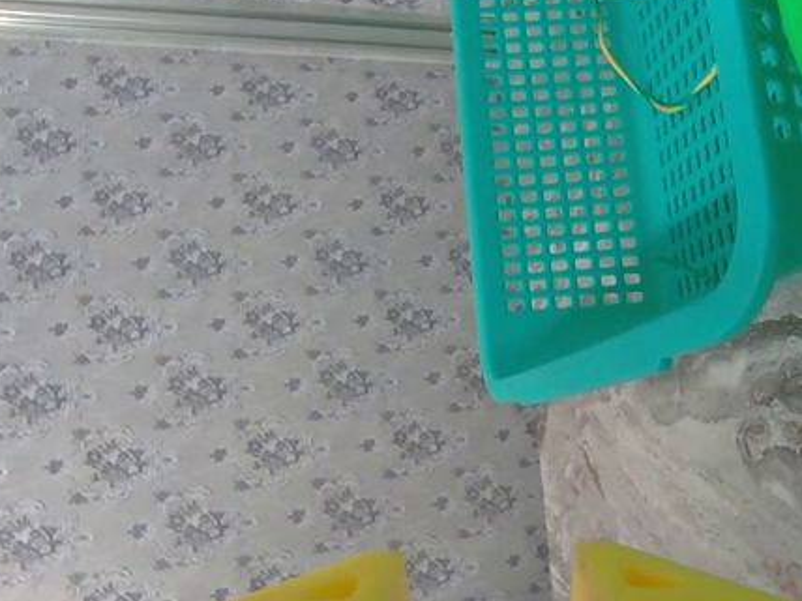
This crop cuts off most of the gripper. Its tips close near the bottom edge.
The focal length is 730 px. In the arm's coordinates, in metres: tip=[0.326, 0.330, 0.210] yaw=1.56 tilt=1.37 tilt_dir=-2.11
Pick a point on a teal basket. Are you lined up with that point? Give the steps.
Teal basket: pixel (594, 191)
Going straight down, the gripper lands: right of the picture
Gap right in the picture ≈ -0.307 m
Gap up in the picture ≈ 0.125 m
Picture right, in the arm's axes = (cos(yaw), sin(yaw)) = (cos(1.56), sin(1.56)) = (0.011, 1.000)
Picture up, in the arm's axes = (-sin(yaw), cos(yaw)) = (-1.000, 0.011)
Move = gap right × picture right + gap up × picture up = -0.307 × (0.011, 1.000) + 0.125 × (-1.000, 0.011) = (-0.128, -0.306) m
Goal = tip + move = (0.326, 0.330) + (-0.128, -0.306) = (0.198, 0.024) m
Distance to move = √((-0.128)² + (-0.306)²) = 0.332 m
Lined up (within 0.02 m)? 0.332 ≥ 0.02, so no
